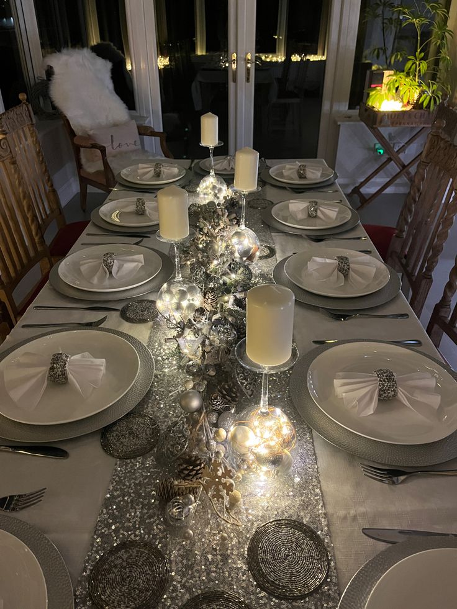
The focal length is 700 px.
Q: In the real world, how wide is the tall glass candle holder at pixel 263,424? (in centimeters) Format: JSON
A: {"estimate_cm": 10.3}
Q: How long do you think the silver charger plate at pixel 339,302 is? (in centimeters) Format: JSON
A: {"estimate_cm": 27.7}
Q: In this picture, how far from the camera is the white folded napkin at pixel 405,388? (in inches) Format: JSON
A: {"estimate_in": 51.0}
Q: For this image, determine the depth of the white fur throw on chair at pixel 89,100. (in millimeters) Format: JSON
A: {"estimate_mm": 3756}
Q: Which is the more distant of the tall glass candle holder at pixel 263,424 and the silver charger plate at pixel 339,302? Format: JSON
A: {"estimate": "silver charger plate"}
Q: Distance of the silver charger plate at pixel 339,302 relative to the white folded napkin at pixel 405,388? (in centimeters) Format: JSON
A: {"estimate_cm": 34.7}
